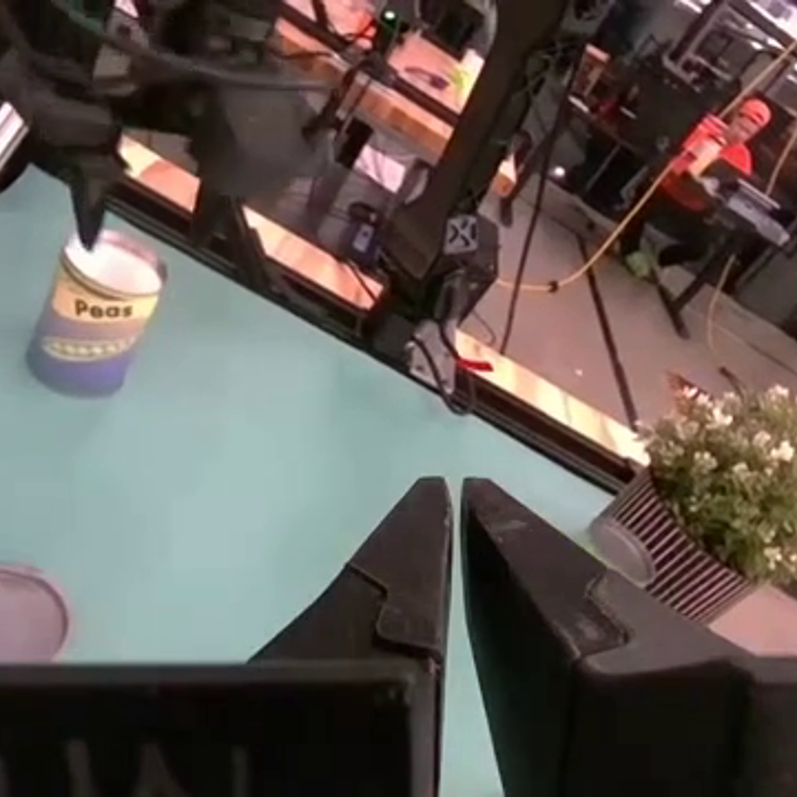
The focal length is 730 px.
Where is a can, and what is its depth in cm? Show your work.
Location: (107, 288)
Edges: (70, 392), (124, 235)
Size in the image = √((124 − 70)² + (392 − 235)²) = 166 px
Actual size ≈ 11.3 cm
Depth = focal length × actual size ÷ size in the image = 730 × 11.3 ÷ 166 = 49.7 cm
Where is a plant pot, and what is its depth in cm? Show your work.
Location: (638, 534)
Edges: (613, 501), (719, 614)
Size in the image = √((719 − 613)² + (614 − 501)²) = 155 px
Actual size ≈ 12.4 cm
Depth = focal length × actual size ÷ size in the image = 730 × 12.4 ÷ 155 = 58.4 cm
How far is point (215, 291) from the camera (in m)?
0.68
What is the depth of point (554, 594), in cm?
7.0
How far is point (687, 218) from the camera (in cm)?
383.2
